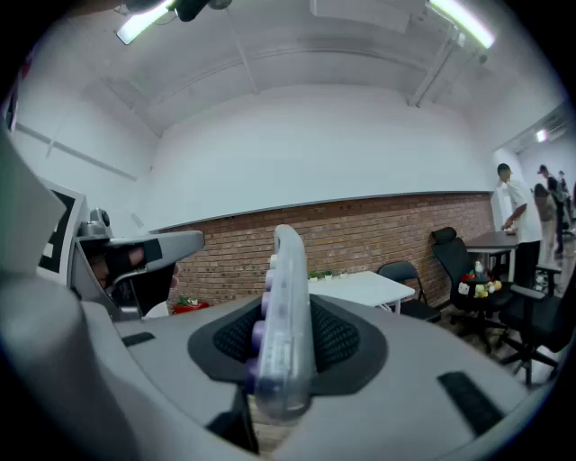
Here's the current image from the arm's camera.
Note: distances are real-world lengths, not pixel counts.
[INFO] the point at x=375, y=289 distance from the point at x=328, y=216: 27.6 inches
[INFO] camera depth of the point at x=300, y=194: 43.1 inches
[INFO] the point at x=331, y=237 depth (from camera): 46.0 inches
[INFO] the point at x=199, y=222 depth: 52.3 inches
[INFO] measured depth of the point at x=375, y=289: 28.3 inches
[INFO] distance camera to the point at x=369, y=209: 45.3 inches
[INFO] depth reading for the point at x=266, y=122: 46.9 inches
